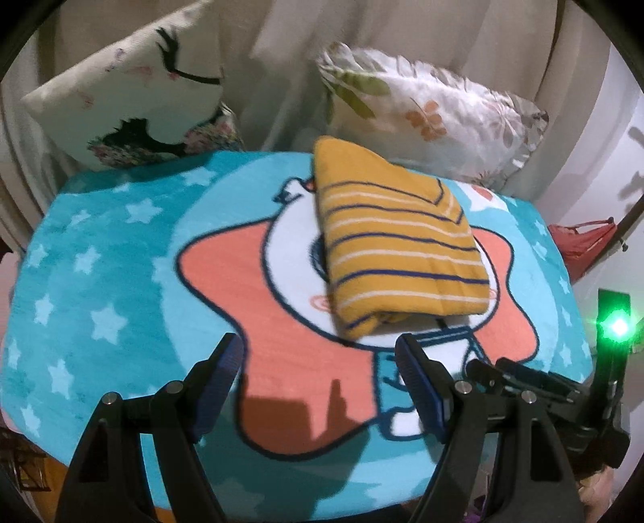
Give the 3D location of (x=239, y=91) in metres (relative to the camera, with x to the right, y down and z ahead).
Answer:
(-0.130, -0.293, 0.316)

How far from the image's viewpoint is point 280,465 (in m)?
0.17

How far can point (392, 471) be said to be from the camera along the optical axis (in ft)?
0.57

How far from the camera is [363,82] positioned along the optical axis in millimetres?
278

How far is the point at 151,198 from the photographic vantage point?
0.30 m

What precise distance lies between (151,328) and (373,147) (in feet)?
1.39

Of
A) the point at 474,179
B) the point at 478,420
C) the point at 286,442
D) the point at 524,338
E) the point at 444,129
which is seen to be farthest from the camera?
the point at 474,179

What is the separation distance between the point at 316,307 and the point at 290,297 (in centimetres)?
2.9

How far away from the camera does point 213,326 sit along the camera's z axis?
226mm

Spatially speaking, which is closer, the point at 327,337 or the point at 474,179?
the point at 327,337

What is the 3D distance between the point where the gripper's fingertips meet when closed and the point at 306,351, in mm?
109

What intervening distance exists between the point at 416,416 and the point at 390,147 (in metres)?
0.40

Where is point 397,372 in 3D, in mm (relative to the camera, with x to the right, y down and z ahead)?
(81, 105, 229)

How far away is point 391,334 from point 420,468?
0.508ft

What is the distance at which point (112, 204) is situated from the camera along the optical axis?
0.919ft

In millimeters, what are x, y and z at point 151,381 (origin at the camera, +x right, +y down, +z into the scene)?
(-163, 110, 184)

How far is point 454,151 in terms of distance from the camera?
0.37m

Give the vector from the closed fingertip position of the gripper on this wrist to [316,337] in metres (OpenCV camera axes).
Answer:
(-0.002, 0.032, 0.107)

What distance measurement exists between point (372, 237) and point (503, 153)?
41.5 centimetres

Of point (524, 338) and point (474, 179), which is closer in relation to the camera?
point (524, 338)

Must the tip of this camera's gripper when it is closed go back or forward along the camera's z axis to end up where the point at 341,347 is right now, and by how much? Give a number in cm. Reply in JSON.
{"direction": "forward", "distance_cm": 10.6}

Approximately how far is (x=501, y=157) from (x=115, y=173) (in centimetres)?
75.7

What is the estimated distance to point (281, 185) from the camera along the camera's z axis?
339mm

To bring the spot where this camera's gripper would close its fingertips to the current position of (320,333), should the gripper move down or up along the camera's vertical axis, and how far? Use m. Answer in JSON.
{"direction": "down", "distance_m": 0.029}

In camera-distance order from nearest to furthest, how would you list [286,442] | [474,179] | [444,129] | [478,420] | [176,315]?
1. [478,420]
2. [286,442]
3. [176,315]
4. [444,129]
5. [474,179]

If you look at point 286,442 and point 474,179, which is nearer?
point 286,442

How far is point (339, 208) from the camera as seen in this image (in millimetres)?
260
